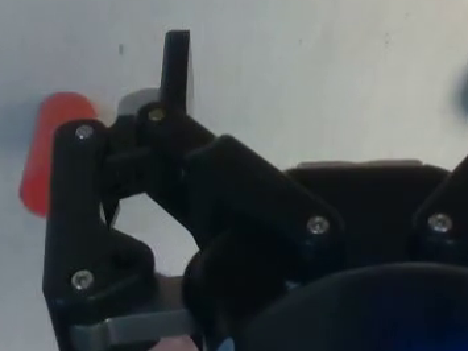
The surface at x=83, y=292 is 0.233 meters above the tabletop.
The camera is 0.333 meters above the tabletop.
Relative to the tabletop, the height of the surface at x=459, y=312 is 0.258 meters.
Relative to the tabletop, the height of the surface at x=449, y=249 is 0.241 meters.
